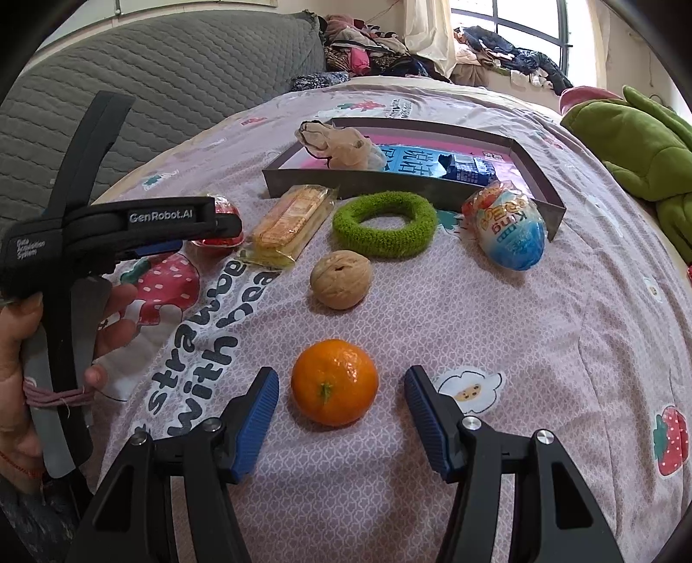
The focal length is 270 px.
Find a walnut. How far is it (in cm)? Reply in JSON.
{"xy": [341, 279], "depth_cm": 13.8}
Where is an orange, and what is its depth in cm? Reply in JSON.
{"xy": [334, 381], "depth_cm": 10.2}
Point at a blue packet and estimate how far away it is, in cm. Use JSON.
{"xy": [467, 169], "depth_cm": 21.5}
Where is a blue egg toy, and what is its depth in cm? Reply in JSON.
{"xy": [510, 234], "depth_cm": 14.1}
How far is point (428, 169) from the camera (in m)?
0.269
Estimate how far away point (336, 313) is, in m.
0.148
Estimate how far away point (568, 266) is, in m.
0.161
